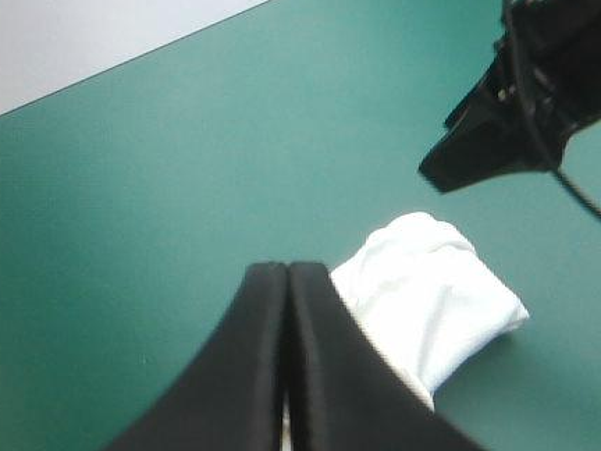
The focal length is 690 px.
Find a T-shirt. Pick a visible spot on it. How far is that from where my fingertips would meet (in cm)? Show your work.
Where the fingertips would meet: pixel (294, 310), depth ≈ 12.0 cm
T-shirt: pixel (430, 298), depth ≈ 50.9 cm
Forward = object depth − fingertip depth = 50.9 − 12.0 = 38.9 cm
Right of the fingertips ≈ 10.6 cm
Down from the fingertips ≈ 9.3 cm
Straight-line distance = √(forward² + right² + down²) = √(38.9² + 10.6² + 9.3²) = 41.4 cm
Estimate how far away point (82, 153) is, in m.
0.645
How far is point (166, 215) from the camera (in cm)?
59.8
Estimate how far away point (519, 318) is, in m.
0.506
